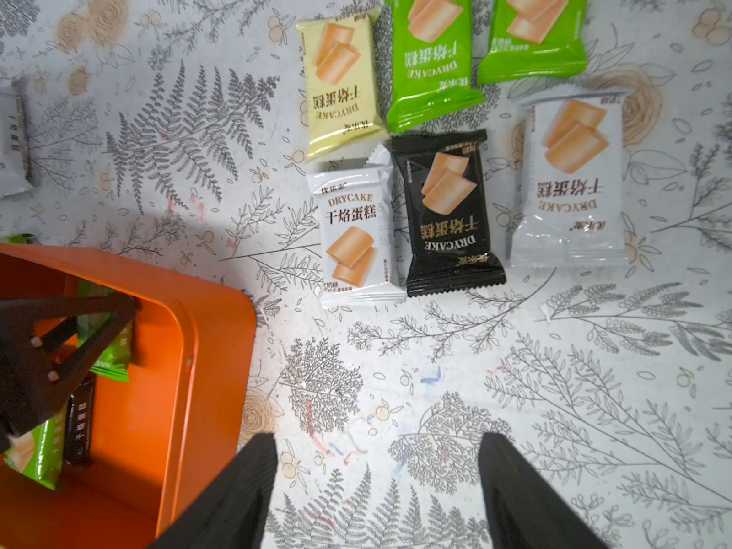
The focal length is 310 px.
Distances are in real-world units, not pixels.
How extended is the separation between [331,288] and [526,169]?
0.125 metres

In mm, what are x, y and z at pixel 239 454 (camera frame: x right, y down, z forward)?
(-33, 44, 82)

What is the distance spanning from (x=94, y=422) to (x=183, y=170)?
20.9 cm

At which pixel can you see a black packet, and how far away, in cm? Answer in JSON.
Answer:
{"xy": [80, 428], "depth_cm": 25.1}

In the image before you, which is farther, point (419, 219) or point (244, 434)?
point (244, 434)

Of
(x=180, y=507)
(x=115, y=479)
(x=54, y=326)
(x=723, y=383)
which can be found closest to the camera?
(x=723, y=383)

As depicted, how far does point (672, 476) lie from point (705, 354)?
0.063 metres

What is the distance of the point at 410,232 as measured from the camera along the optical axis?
174mm

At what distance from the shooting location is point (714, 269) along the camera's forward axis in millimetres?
149

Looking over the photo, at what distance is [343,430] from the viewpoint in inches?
8.13

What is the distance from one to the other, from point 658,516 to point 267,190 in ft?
0.954

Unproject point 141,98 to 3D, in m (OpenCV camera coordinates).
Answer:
(-0.173, -0.127, 0.243)

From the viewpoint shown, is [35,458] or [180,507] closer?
[180,507]

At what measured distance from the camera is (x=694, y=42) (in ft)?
0.488

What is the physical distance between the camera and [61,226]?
0.886 ft

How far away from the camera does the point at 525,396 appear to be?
0.175 m

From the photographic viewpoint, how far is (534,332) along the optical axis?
17.3 cm

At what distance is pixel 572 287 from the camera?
0.167 metres
